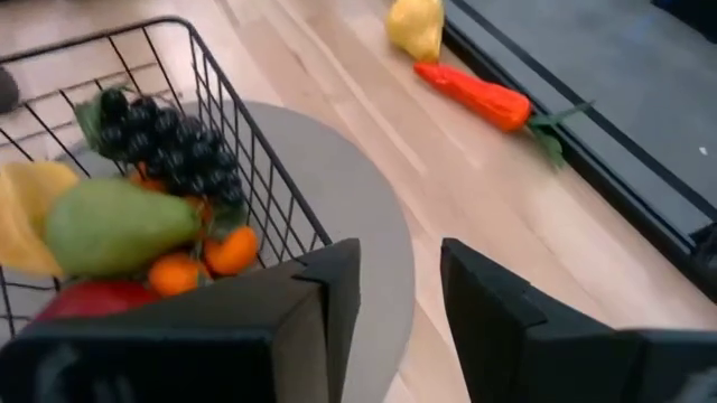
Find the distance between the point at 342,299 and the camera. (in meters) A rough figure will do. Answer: 0.08 m
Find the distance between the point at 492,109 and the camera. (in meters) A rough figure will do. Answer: 0.42 m
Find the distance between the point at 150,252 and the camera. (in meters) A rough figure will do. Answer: 0.26 m
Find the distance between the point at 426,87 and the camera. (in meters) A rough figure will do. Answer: 0.46 m
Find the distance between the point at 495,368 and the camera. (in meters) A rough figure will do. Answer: 0.07 m
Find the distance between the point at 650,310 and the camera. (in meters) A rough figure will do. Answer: 0.34 m
